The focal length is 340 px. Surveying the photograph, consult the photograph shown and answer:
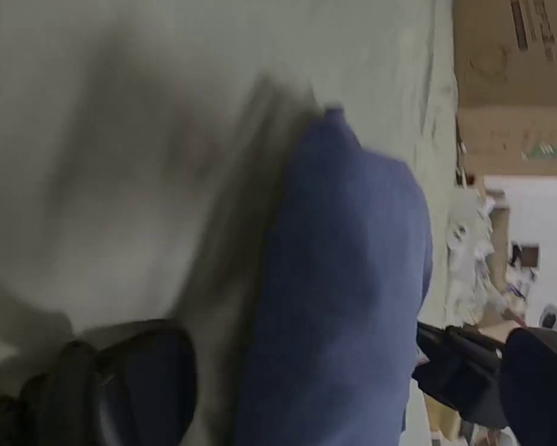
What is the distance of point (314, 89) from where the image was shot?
0.143 metres

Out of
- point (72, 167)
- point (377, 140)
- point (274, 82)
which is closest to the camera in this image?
point (72, 167)

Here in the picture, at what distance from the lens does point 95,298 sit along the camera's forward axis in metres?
0.073

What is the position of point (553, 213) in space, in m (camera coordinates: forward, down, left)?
(2.304, -0.015, -2.371)

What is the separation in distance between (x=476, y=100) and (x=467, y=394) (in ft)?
2.602

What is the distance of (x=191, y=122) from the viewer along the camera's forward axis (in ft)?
0.295

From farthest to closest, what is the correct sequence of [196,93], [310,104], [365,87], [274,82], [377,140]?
[377,140] → [365,87] → [310,104] → [274,82] → [196,93]

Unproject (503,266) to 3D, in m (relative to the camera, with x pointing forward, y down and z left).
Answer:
(1.607, 0.275, -1.234)

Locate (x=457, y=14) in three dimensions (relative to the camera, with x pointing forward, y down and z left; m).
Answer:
(0.803, -0.638, -0.525)

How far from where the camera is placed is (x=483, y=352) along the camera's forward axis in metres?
0.199

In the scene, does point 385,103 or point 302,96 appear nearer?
point 302,96

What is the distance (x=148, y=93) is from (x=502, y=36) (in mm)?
1037

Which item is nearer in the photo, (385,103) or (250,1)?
(250,1)

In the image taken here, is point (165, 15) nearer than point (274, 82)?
Yes

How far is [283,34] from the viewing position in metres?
0.118

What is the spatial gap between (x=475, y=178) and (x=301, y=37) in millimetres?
1298

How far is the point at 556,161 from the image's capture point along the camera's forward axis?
2.824 ft

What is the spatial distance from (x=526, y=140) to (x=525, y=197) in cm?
219.5

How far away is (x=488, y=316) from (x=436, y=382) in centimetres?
131.6

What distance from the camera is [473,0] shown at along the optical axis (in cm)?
78.3

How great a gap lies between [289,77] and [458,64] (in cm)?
89.0

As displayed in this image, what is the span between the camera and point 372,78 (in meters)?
0.201

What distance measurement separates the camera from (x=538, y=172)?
3.215 feet
